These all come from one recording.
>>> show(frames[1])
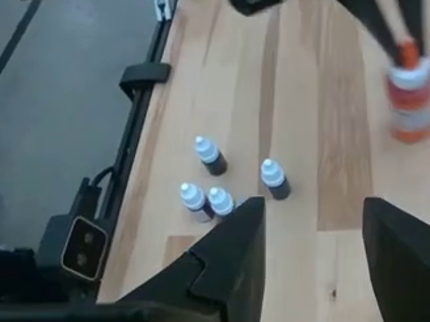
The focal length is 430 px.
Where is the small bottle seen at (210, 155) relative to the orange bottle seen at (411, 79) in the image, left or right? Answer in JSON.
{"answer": "left"}
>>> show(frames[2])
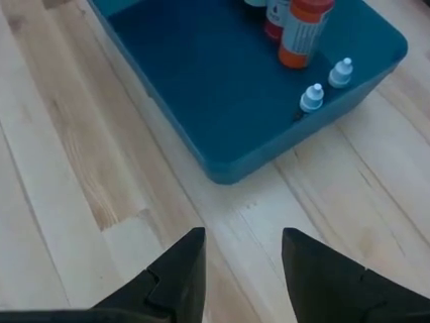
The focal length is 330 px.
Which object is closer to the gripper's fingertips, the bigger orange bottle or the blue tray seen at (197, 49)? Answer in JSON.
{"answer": "bigger orange bottle"}
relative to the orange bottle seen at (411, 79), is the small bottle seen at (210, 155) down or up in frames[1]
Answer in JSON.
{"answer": "down"}
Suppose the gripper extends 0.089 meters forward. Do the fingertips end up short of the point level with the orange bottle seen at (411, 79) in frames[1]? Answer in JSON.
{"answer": true}
